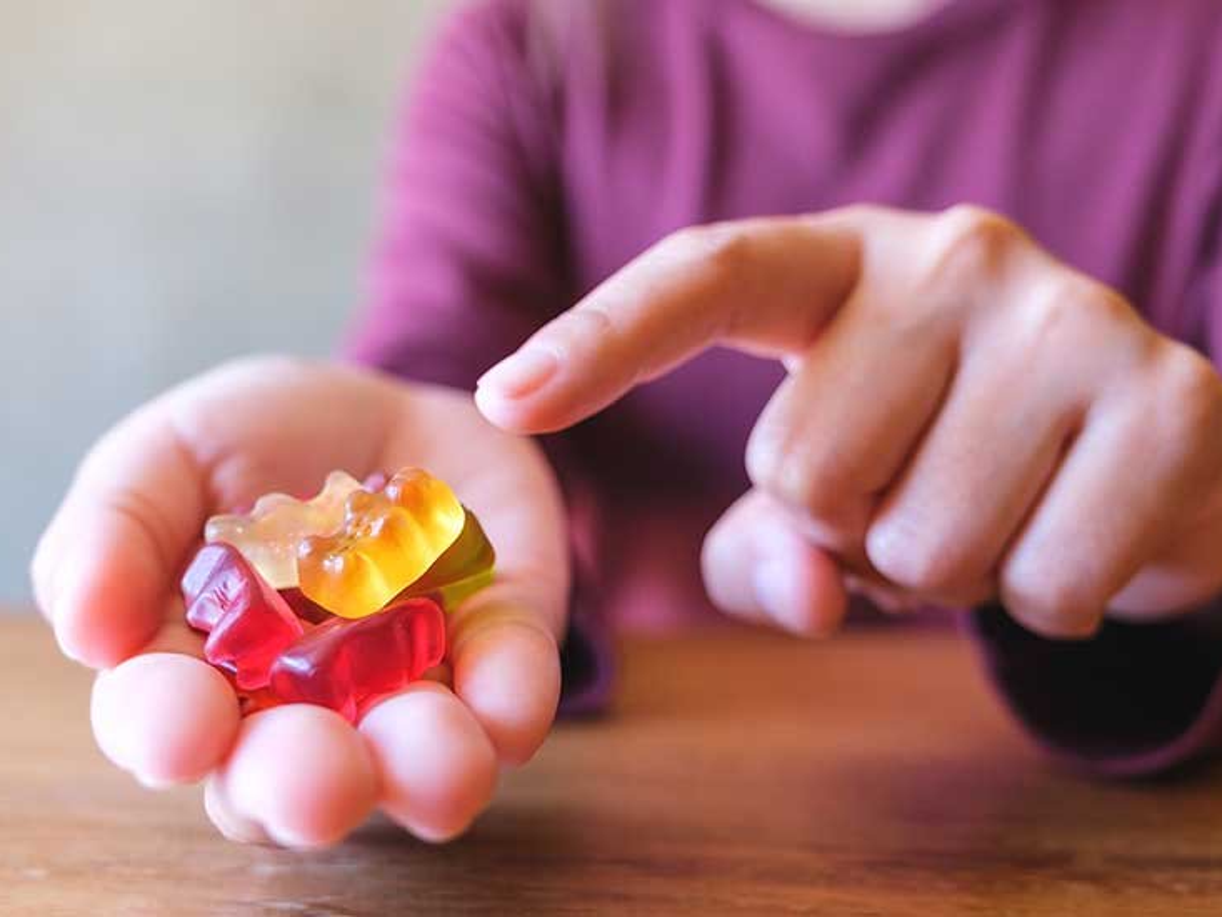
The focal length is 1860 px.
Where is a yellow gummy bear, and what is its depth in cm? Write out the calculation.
Position in the image: (380, 544)
Endpoints: (309, 599), (450, 491)
Apparent size = sqrt((450 - 309)^2 + (599 - 491)^2) = 178 px
Real size ≈ 2.6 cm
Distance = focal length * real size / apparent size = 1860 * 2.6 / 178 = 27.2 cm
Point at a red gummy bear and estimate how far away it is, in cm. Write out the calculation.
Position in the image: (360, 657)
Endpoints: (272, 689), (445, 624)
Apparent size = sqrt((445 - 272)^2 + (689 - 624)^2) = 185 px
Real size ≈ 2.5 cm
Distance = focal length * real size / apparent size = 1860 * 2.5 / 185 = 25.1 cm
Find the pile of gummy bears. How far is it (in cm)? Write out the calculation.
Position in the image: (335, 589)
Endpoints: (207, 637), (484, 532)
Apparent size = sqrt((484 - 207)^2 + (637 - 532)^2) = 296 px
Real size ≈ 4.3 cm
Distance = focal length * real size / apparent size = 1860 * 4.3 / 296 = 27.0 cm
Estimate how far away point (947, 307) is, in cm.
29.5
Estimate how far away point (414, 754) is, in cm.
22.6
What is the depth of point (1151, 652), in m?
0.360
